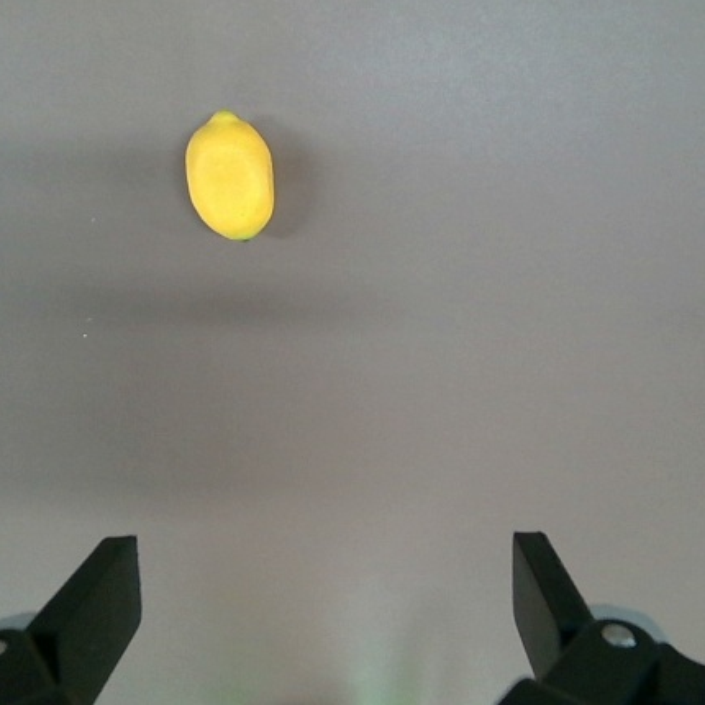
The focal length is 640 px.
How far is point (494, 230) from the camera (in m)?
0.506
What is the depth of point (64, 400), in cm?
54.2
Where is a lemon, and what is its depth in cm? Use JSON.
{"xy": [227, 154], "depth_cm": 42.8}
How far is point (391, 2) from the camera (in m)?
0.454
